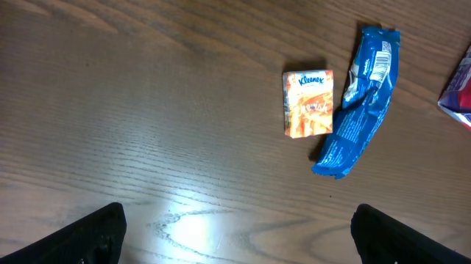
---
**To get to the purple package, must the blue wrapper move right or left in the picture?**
right

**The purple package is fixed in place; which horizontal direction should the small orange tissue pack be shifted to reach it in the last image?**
right

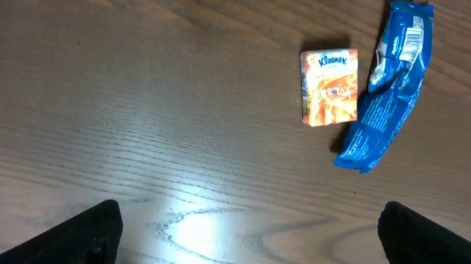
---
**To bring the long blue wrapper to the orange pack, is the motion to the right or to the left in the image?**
left

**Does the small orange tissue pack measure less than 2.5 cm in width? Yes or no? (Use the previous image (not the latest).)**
no

